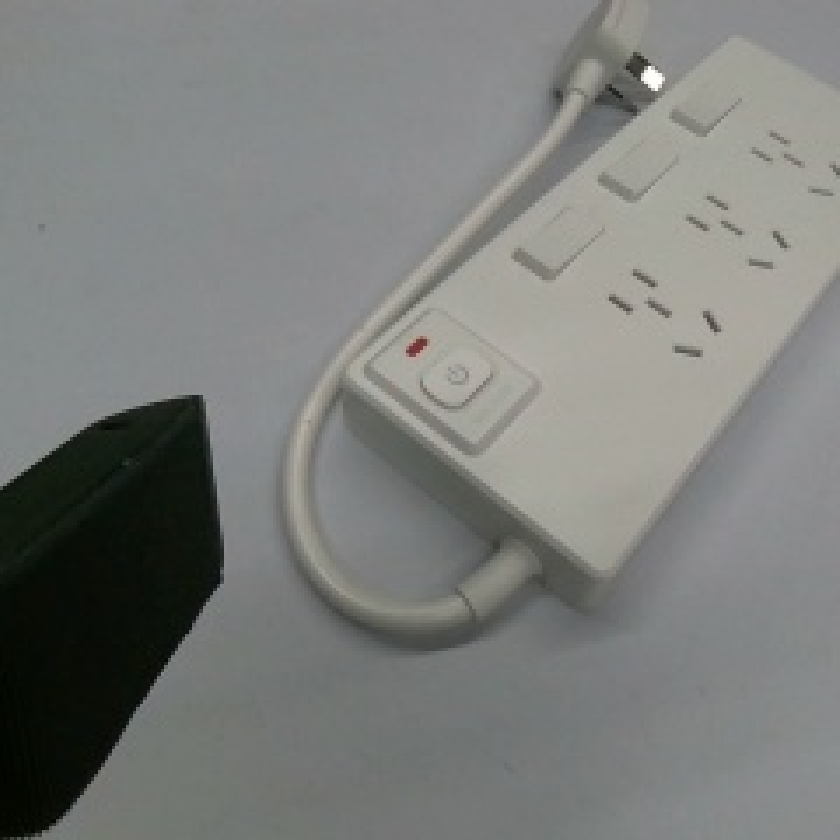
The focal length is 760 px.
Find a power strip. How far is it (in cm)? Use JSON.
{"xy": [547, 393], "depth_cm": 19.8}
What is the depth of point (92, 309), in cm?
22.2
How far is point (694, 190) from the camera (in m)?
0.243
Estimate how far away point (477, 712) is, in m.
0.180
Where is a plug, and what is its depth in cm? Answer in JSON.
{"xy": [603, 64], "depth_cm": 27.3}
